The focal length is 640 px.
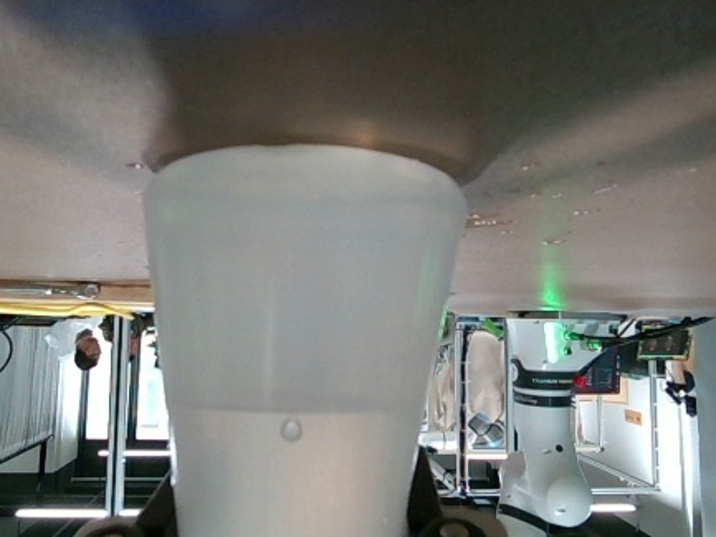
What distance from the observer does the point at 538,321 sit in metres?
1.279

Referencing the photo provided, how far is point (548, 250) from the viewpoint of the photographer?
0.270 meters

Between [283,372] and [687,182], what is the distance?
0.323 ft

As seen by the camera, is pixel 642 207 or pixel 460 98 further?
pixel 642 207

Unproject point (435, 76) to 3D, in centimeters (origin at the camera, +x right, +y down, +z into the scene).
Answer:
(1.0, -2.5, 8.3)

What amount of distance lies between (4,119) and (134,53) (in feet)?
0.130

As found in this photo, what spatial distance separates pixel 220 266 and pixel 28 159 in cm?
5.1

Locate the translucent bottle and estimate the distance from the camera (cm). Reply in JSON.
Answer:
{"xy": [301, 387], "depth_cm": 11.2}

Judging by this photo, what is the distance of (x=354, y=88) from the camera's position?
8.7 cm

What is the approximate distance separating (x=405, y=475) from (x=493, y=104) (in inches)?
2.87

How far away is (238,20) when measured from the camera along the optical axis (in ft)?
0.225

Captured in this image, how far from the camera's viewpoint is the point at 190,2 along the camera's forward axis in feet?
0.212

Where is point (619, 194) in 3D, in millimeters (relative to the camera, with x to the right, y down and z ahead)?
(63, -18, 154)

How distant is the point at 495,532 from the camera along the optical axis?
0.394 ft

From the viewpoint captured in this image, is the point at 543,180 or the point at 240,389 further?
the point at 543,180

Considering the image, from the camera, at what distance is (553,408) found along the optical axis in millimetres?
1264

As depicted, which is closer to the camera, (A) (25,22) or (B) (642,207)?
(A) (25,22)

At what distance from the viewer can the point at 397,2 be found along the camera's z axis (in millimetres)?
64
